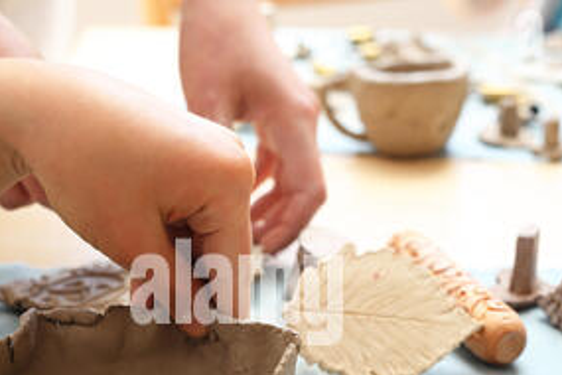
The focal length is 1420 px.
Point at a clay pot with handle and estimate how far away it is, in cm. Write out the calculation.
Pixel: (401, 107)
Edges: (322, 103), (460, 107)
Span in the image = sqrt((460 - 322)**2 + (107 - 103)**2) = 138 px
Real span ~ 9.4 cm
Depth = focal length * real span / span in the image = 1420 * 9.4 / 138 = 96.7 cm
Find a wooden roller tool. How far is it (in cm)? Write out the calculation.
Pixel: (472, 300)
Edges: (407, 233), (519, 356)
Span in the image = sqrt((519 - 407)**2 + (356 - 233)**2) = 166 px
Real span ~ 8.3 cm
Depth = focal length * real span / span in the image = 1420 * 8.3 / 166 = 71.0 cm
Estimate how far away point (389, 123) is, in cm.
97.7
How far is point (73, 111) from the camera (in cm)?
60.1
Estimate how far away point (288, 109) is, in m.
0.81
